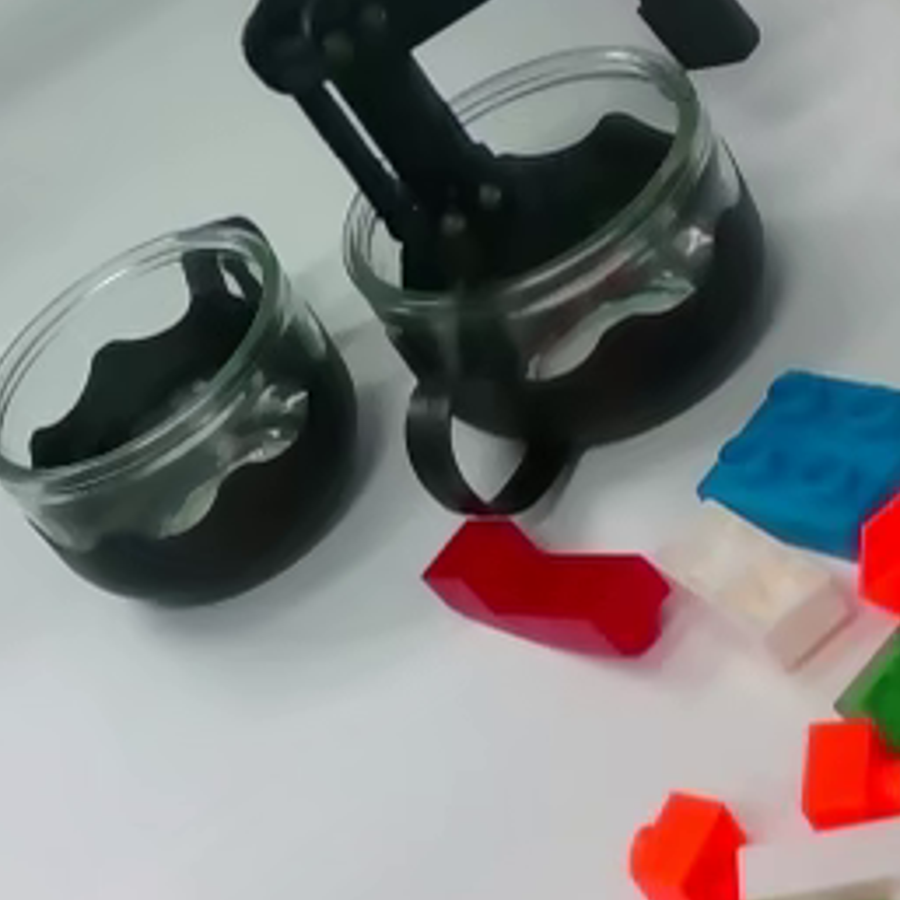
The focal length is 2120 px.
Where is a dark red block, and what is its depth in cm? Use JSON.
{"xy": [590, 604], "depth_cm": 37.9}
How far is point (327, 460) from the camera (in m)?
0.436
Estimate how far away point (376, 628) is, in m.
0.418
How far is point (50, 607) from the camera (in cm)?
48.3
